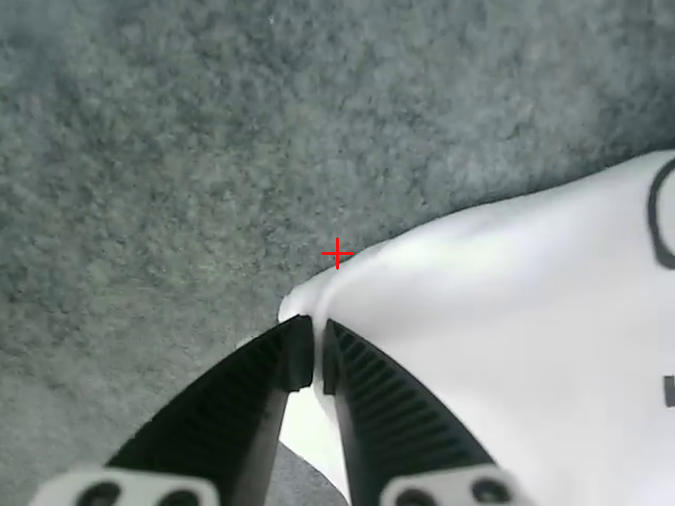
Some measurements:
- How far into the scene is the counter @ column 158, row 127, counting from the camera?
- 12.3cm
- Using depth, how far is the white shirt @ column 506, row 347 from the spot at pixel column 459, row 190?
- 4.9cm
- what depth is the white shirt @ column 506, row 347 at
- 14.0cm
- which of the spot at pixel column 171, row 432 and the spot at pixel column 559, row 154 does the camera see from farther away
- the spot at pixel column 559, row 154
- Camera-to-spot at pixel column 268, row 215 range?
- 13.4cm
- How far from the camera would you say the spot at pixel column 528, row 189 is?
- 12.5cm
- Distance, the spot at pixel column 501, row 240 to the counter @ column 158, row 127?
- 9.4cm
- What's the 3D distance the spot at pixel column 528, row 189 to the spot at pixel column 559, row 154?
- 1.1cm
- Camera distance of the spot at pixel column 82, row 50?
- 11.5cm
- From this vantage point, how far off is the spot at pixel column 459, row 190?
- 12.8cm
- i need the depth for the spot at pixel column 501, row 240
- 12.5cm
